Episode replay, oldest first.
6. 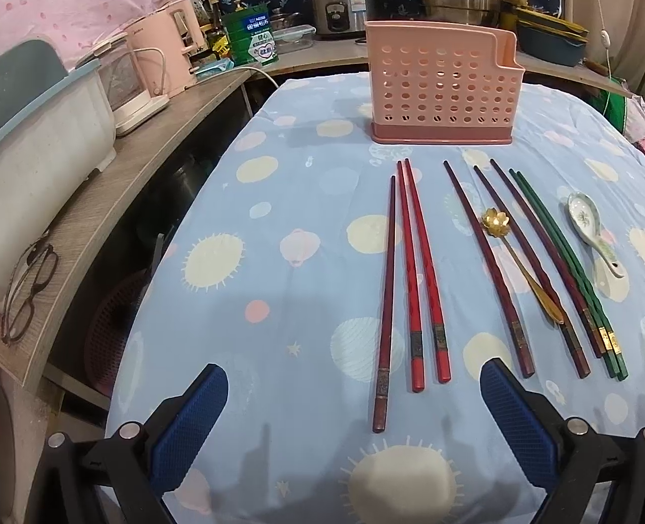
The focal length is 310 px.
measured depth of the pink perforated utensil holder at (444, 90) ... 0.283 metres
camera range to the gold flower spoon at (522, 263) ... 0.212 metres
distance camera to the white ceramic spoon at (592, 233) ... 0.212 metres
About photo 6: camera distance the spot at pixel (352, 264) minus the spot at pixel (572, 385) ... 0.099 metres
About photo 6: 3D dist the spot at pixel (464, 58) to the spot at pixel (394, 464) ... 0.363 metres
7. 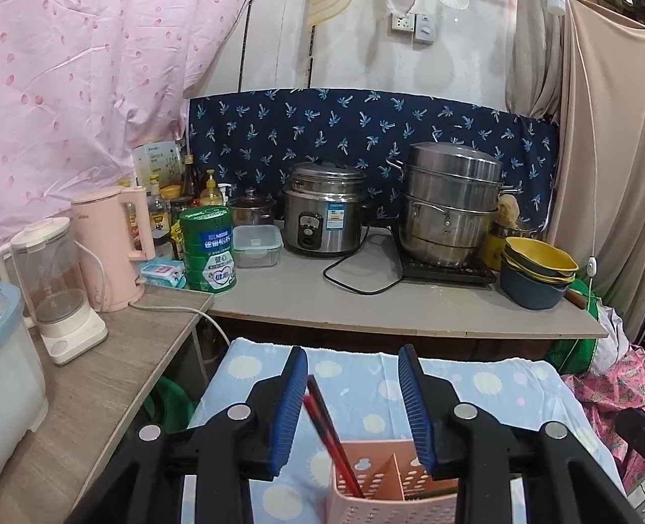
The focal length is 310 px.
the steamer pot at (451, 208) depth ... 0.720 metres
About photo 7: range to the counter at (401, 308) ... 0.688 metres
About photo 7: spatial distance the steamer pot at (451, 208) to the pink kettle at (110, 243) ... 0.784 metres
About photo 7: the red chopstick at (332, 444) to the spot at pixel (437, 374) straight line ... 0.376 metres
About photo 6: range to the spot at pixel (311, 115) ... 0.427 metres
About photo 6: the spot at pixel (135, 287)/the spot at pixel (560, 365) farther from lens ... the spot at pixel (135, 287)
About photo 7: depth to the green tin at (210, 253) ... 0.658 metres
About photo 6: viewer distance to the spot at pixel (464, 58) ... 0.248 metres
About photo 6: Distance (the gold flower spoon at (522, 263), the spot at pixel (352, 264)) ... 0.140 metres
